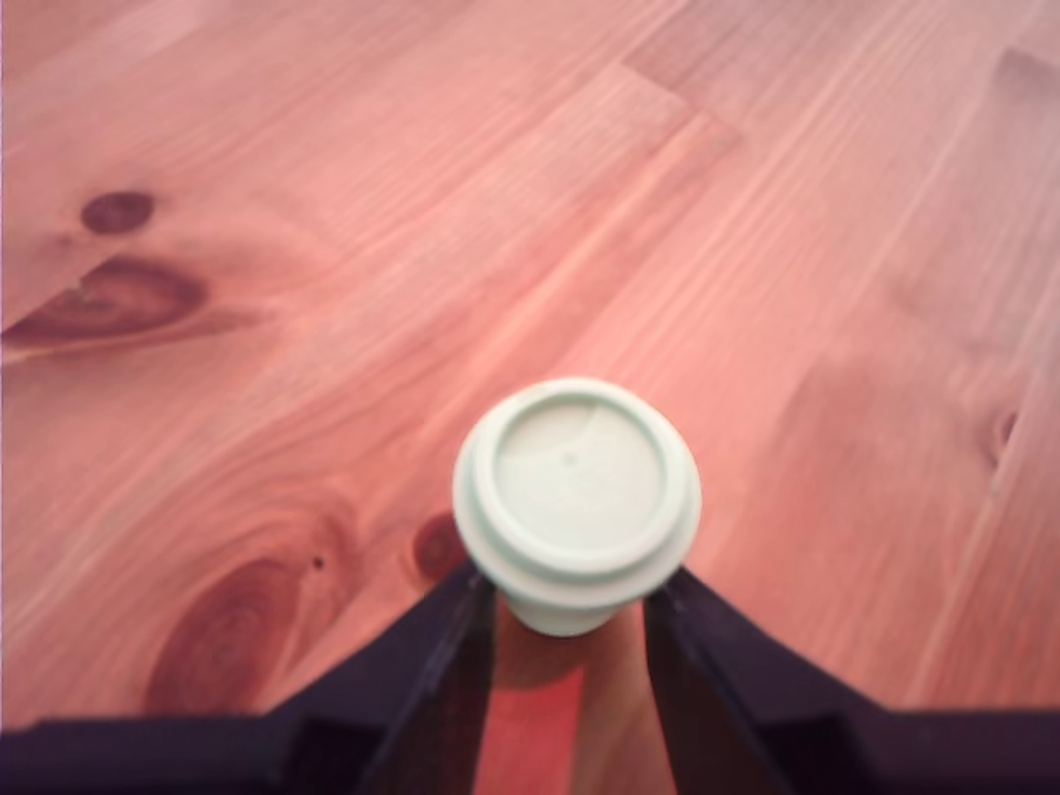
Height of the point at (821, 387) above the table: 0 mm
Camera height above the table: 138 mm
